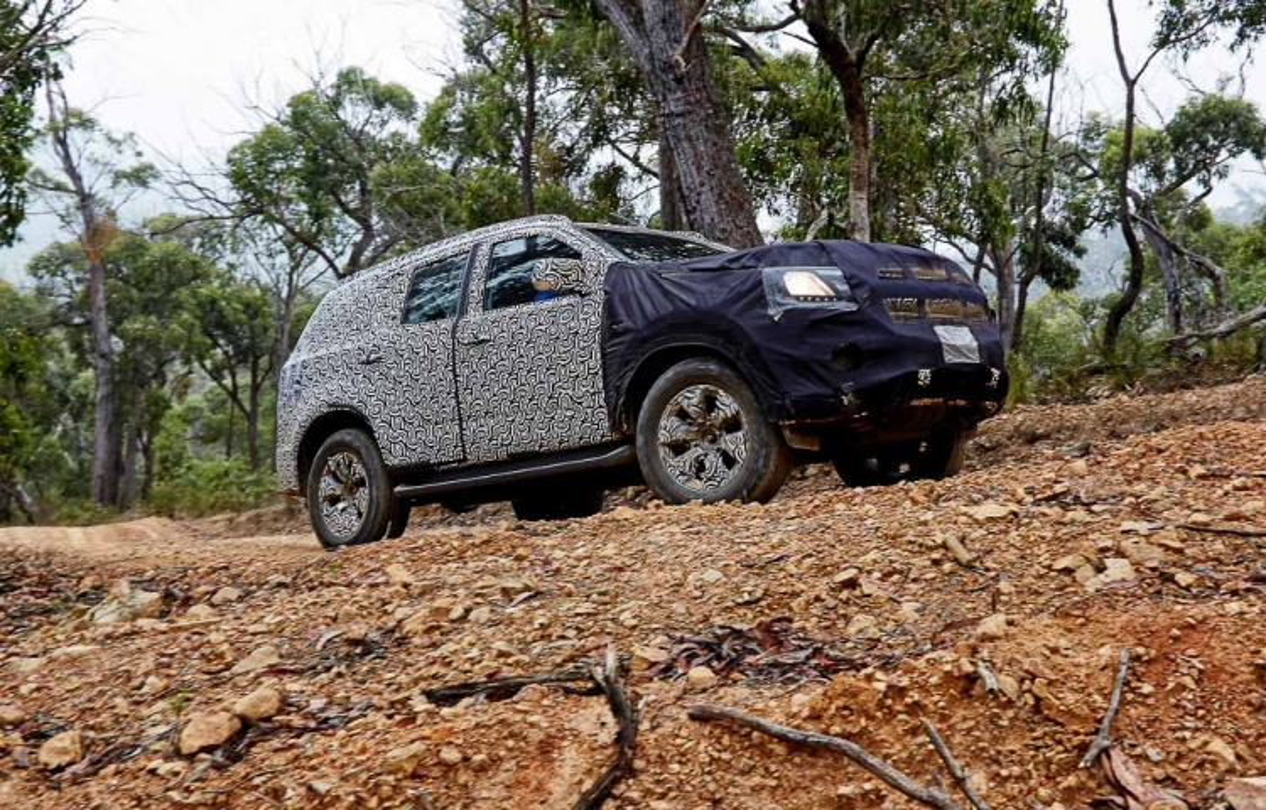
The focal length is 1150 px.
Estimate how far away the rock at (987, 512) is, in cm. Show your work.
Opposite edges: (965, 514), (1015, 509)
Physical size ≈ 18.5 cm
Apparent size = √((1015 − 965)² + (514 − 509)²) = 50 px
Distance = focal length × physical size ÷ apparent size = 1150 × 18.5 ÷ 50 = 425.5 cm
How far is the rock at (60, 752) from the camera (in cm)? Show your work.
Opposite edges: (36, 757), (83, 745)
Physical size ≈ 14.4 cm
Apparent size = √((83 − 36)² + (757 − 745)²) = 49 px
Distance = focal length × physical size ÷ apparent size = 1150 × 14.4 ÷ 49 = 338.0 cm
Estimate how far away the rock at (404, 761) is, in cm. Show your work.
Opposite edges: (417, 741), (392, 774)
Physical size ≈ 11.0 cm
Apparent size = √((417 − 392)² + (774 − 741)²) = 41 px
Distance = focal length × physical size ÷ apparent size = 1150 × 11.0 ÷ 41 = 308.5 cm
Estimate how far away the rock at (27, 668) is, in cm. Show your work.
Opposite edges: (8, 665), (46, 663)
Physical size ≈ 14.5 cm
Apparent size = √((46 − 8)² + (665 − 663)²) = 38 px
Distance = focal length × physical size ÷ apparent size = 1150 × 14.5 ÷ 38 = 438.8 cm
